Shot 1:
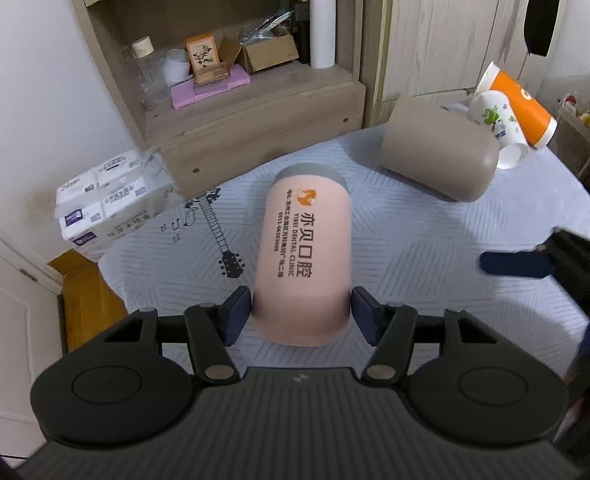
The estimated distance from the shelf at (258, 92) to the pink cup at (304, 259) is 47.5 centimeters.
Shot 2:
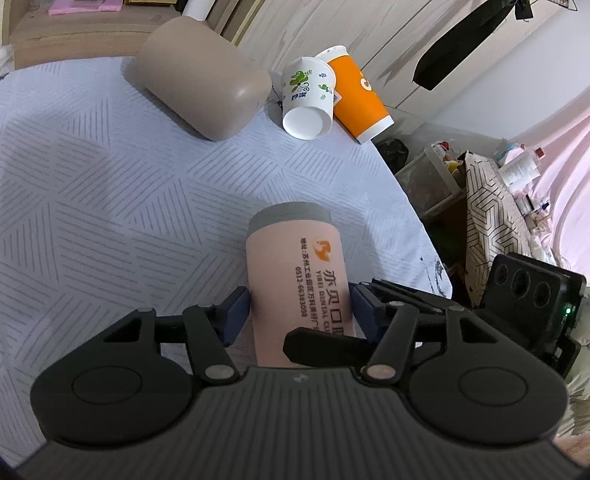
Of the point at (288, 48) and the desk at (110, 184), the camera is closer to the desk at (110, 184).
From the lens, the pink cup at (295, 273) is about 13.8 centimeters away.
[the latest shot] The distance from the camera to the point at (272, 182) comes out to 24.2 centimeters.
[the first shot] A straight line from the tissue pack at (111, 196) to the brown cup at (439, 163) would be 70.7 centimeters long.
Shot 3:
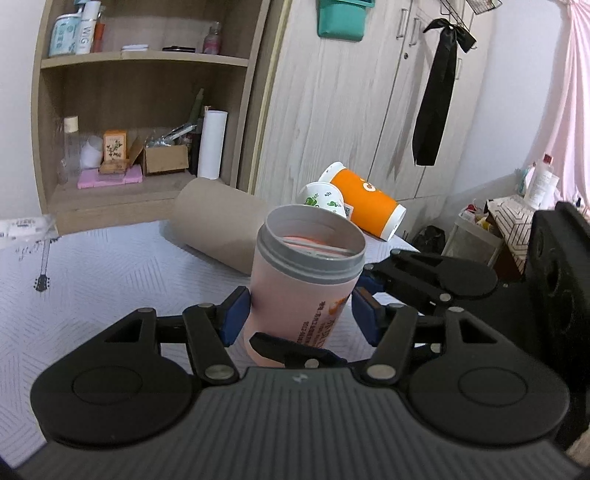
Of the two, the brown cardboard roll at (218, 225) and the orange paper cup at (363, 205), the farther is the orange paper cup.
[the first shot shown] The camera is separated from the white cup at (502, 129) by 23.6 centimeters.
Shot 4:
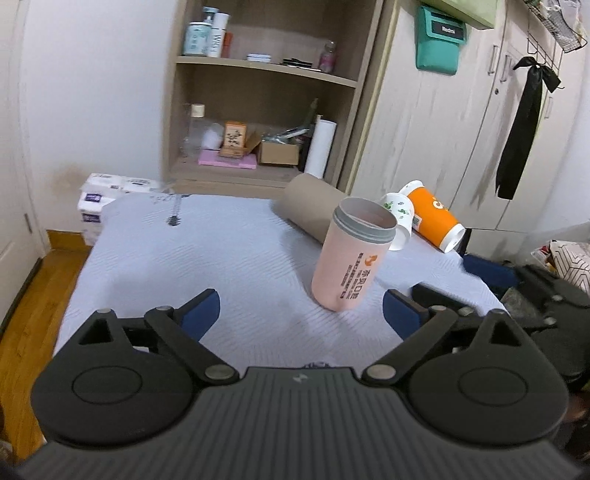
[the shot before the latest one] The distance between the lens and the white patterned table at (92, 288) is 19.8 centimeters.
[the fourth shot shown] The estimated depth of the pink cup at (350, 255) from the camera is 24.3 centimeters.
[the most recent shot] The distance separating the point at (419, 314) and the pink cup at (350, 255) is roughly 13.9 centimeters.
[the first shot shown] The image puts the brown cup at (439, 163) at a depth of 20.7 centimeters.
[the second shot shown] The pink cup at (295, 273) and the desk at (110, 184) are 13.8 centimeters apart.
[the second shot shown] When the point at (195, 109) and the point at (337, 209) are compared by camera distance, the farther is the point at (337, 209).
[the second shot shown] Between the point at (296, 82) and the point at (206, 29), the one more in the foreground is the point at (206, 29).
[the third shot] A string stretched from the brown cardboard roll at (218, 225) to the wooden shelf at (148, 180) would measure 48.0 centimeters.
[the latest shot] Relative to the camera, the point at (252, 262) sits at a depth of 33.2 centimeters.
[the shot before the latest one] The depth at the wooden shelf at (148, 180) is 60.7 centimeters.
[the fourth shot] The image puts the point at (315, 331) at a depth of 26.4 centimeters.
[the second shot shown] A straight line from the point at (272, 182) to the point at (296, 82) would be 12.1 centimeters long.
